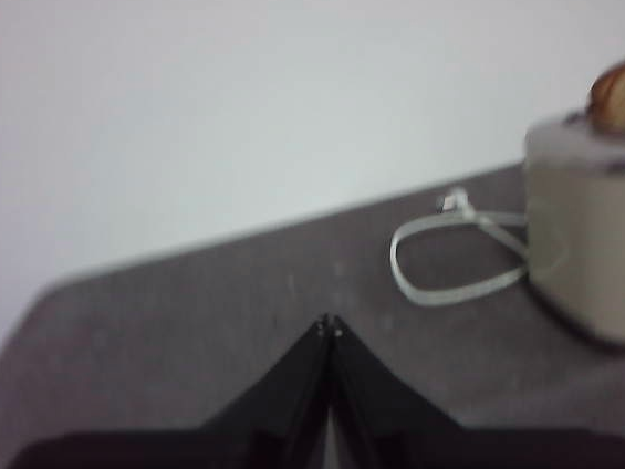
The cream toaster at pixel (608, 243) lies at a distance from the surface at (365, 425) of about 36.6 cm.
The surface at (292, 250) has a depth from the camera of 74.5 cm.
The estimated depth of the cream toaster at pixel (608, 243) from the camera is 37.5 cm.
